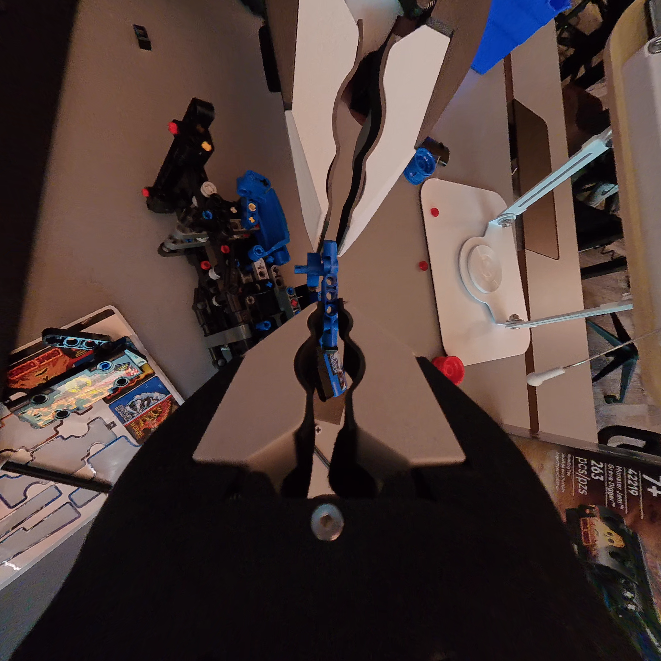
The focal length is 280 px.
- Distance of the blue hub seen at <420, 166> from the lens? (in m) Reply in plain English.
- Relative to the camera, the blue hub seen at <420, 166> sits at a depth of 0.316 metres.
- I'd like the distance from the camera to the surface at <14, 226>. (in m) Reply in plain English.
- In this image, the depth of the surface at <14, 226> is roughly 0.158 metres.
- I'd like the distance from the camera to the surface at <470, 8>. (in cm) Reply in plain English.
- The distance from the camera to the surface at <470, 8> is 11.3 centimetres.
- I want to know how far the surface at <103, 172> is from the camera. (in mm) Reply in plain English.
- Relative to the camera, the surface at <103, 172> sits at a depth of 190 millimetres.
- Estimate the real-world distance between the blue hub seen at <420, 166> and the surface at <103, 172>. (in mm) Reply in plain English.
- A string stretched from the blue hub seen at <420, 166> to the surface at <103, 172> would measure 298 millimetres.
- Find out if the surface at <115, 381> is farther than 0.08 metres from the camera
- Yes
